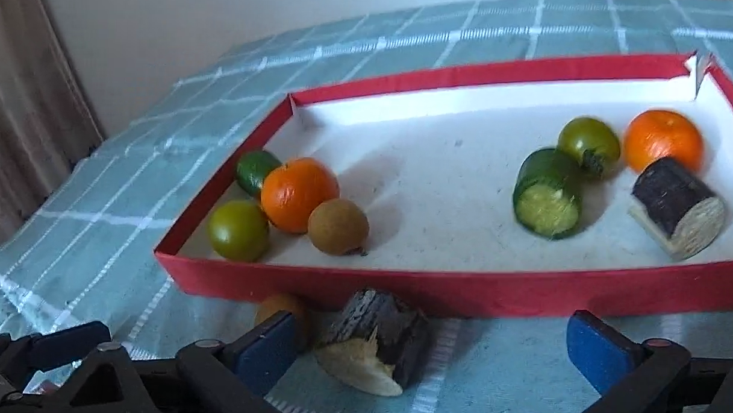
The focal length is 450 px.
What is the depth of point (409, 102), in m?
0.329
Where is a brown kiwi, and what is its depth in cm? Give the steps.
Pixel: (338, 227)
Opposite edges: (308, 226), (368, 226)
Span in the image = 368 - 308 = 60 px
Physical span: about 3.0 cm
Depth = focal length * physical span / span in the image = 450 * 3.0 / 60 = 22.5 cm
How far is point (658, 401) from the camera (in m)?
0.068
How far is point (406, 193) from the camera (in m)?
0.258
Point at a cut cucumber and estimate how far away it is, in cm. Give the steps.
Pixel: (545, 200)
Opposite edges: (546, 237), (548, 147)
Span in the image = sqrt((548 - 546)^2 + (237 - 147)^2) = 90 px
Physical span: about 4.3 cm
Depth = focal length * physical span / span in the image = 450 * 4.3 / 90 = 21.5 cm
